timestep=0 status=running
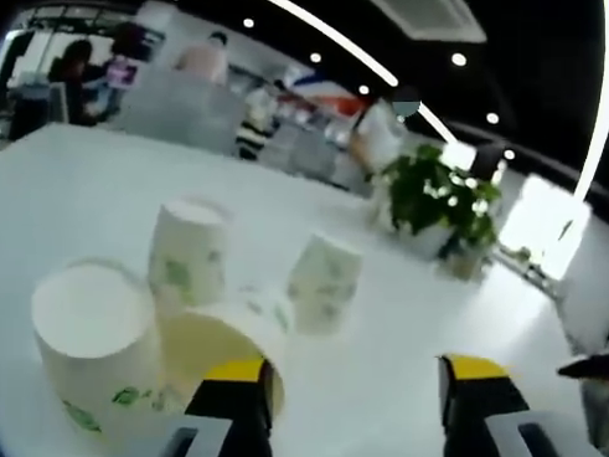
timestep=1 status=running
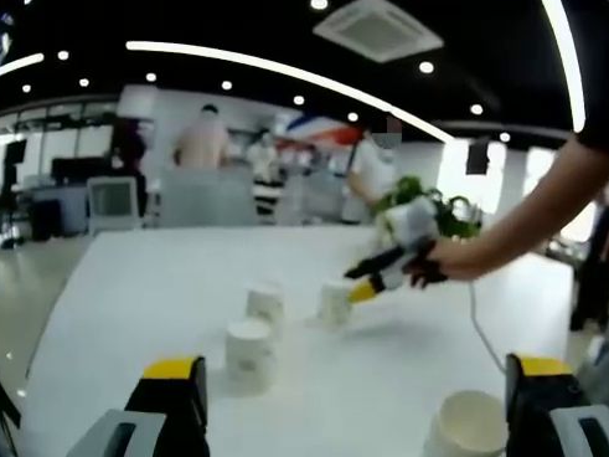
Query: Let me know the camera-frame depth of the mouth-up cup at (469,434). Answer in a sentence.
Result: The distance from the camera to the mouth-up cup at (469,434) is 13.2 centimetres.
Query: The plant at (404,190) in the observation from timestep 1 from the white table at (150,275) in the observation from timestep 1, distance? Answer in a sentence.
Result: In the real scene, the plant at (404,190) in the observation from timestep 1 and the white table at (150,275) in the observation from timestep 1 are separated by 80.5 centimetres, point to point.
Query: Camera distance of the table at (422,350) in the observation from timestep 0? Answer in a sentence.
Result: By my estimate, the table at (422,350) in the observation from timestep 0 is 25.4 centimetres from the camera.
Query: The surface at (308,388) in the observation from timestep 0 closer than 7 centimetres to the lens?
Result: No.
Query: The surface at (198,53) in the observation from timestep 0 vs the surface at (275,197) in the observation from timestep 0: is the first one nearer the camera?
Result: No.
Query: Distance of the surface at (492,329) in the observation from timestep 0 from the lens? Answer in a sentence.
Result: By my estimate, the surface at (492,329) in the observation from timestep 0 is 37.5 centimetres from the camera.
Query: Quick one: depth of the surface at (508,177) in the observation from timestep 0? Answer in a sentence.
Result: By my estimate, the surface at (508,177) in the observation from timestep 0 is 418.8 centimetres from the camera.
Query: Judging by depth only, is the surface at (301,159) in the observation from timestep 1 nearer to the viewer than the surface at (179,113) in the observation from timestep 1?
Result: No.
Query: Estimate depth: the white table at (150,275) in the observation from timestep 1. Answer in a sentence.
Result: The z-distance from the camera to the white table at (150,275) in the observation from timestep 1 is 55.4 centimetres.
